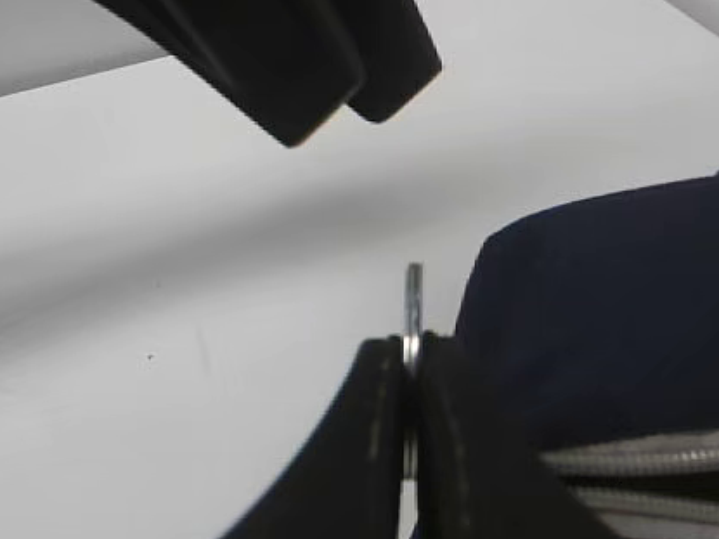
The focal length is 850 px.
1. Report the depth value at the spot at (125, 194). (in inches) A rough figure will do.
23 inches
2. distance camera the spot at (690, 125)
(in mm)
560 millimeters
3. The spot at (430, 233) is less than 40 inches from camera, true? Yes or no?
yes
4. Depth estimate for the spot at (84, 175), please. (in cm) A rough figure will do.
60 centimeters
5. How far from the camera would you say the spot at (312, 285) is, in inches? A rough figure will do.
19 inches
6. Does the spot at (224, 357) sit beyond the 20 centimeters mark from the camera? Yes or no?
yes
